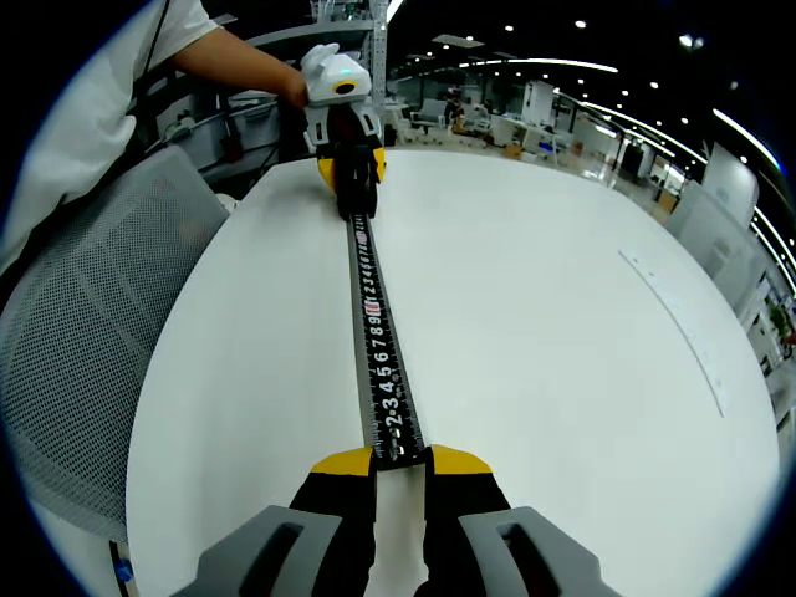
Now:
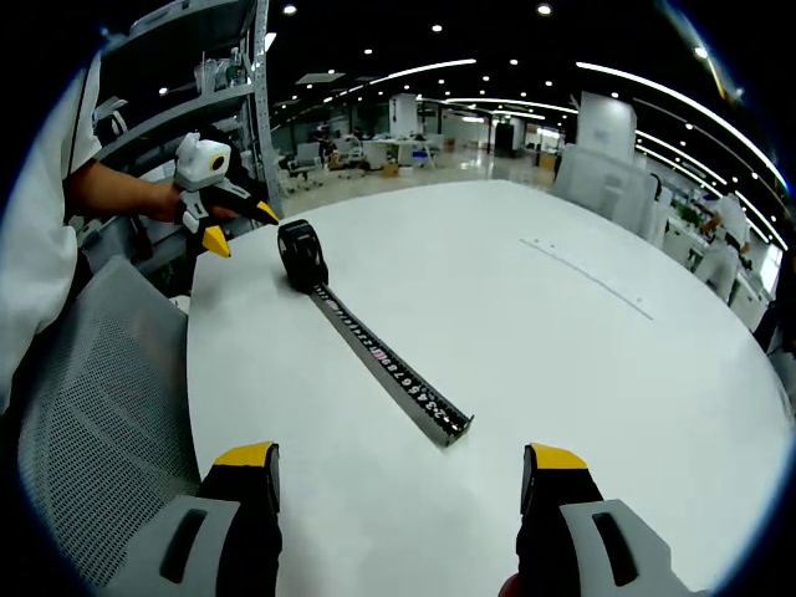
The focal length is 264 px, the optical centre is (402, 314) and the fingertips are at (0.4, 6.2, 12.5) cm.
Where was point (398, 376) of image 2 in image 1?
[376, 345]
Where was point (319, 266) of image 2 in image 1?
[368, 192]
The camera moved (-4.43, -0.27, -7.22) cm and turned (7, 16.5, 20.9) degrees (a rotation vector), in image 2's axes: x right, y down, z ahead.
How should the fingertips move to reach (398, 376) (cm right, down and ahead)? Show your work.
Match in image 1: (376, 345)
Lens distortion: small
Without the rotation = (376, 345) rotated by (-7, -16.5, -20.9) degrees = (315, 404)
Disparity in x = 315 - 398 = -83 px
Pixels from centre = 315 - 402 = -87 px
Depth = (focal length · move right - pixels from centre · move ahead) / disparity = (264 · (-4.43) - (-87) · (-7.22)) / (-83) = (-1169.52 - 628.14) / (-83) = -1797.66 / (-83) = 21.7 cm
Right of the camera = (x - centre x) · depth / focal length = (398 - 402) · 21.7 / 264 = -0.3 cm
Down from the camera = (y - centre y) · depth / focal length = (376 - 314) · 21.7 / 264 = 5.1 cm
From the fingertips = (right, down, depth) - fingertips = (-0.3, 5.1, 21.7) - (0.4, 6.2, 12.5) = (-0.7, -1.1, 9.2) cm
Between the fingers? no
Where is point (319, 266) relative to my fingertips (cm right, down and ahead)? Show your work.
Match in image 1: (368, 192)
Lens distortion: small
Without the rotation = (368, 192) rotated by (-7, -16.5, -20.9) degrees = (251, 253)
Disparity in x = 251 - 319 = -68 px
Pixels from centre = 251 - 402 = -151 px
Depth = (focal length · move right - pixels from centre · move ahead) / disparity = (264 · (-4.43) - (-151) · (-7.22)) / (-68) = (-1169.52 - 1090.22) / (-68) = -2259.74 / (-68) = 33.2 cm
Right of the camera ≈ -11.0 cm
Down from the camera ≈ -6.3 cm
From the fingertips = (right, down, depth) - fingertips = (-11.0, -6.3, 33.2) - (0.4, 6.2, 12.5) = (-11.4, -12.5, 20.7) cm
Between the fingers? no
